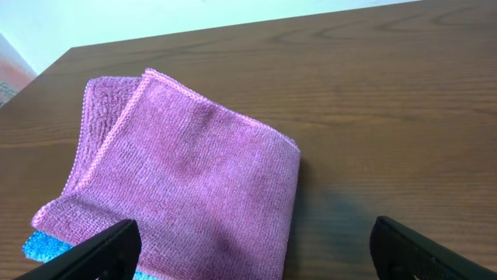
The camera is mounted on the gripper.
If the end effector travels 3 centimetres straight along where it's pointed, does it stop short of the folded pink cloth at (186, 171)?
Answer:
yes
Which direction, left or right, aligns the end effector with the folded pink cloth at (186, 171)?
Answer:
left
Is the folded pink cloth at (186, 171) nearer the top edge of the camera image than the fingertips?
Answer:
yes
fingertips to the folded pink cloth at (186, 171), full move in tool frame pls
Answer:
left 4.3 centimetres, down 2.3 centimetres, forward 7.5 centimetres
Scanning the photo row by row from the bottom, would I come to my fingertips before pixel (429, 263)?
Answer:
no
